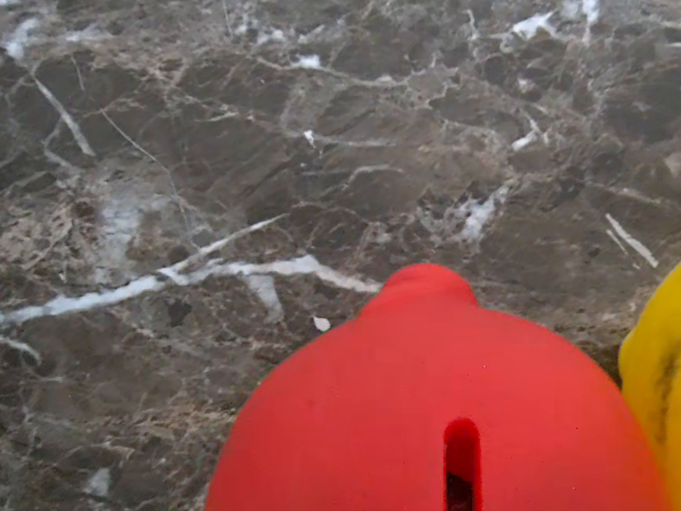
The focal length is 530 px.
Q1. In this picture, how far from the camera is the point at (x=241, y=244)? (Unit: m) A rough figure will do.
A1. 0.21

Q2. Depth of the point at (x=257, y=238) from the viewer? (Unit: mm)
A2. 209

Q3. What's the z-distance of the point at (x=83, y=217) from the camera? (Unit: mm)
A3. 222

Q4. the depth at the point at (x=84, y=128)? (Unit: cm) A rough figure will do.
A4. 24

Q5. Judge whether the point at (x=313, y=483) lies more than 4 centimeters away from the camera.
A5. yes

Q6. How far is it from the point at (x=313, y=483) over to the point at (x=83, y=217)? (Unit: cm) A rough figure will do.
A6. 17

